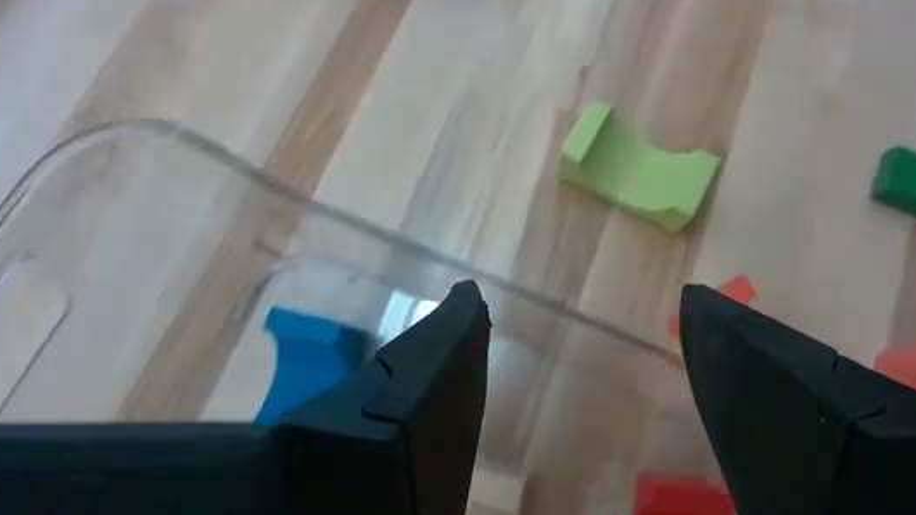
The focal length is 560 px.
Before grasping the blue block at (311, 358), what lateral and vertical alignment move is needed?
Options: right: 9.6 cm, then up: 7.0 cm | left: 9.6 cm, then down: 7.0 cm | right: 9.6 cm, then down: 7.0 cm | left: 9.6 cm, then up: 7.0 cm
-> left: 9.6 cm, then down: 7.0 cm
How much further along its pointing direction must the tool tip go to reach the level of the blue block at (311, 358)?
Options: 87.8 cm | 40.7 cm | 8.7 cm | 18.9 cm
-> 8.7 cm
